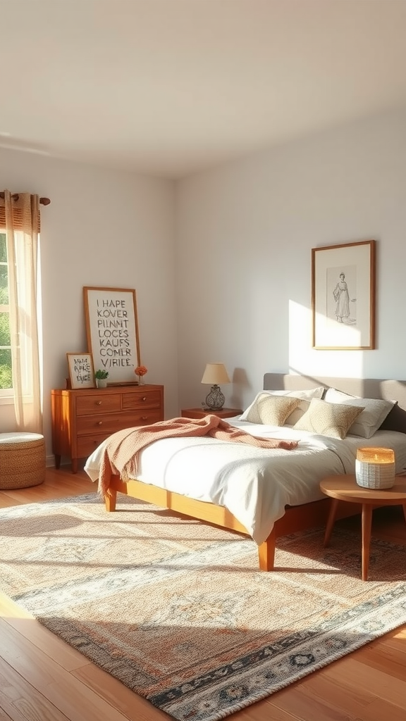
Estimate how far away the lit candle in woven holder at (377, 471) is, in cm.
343.8
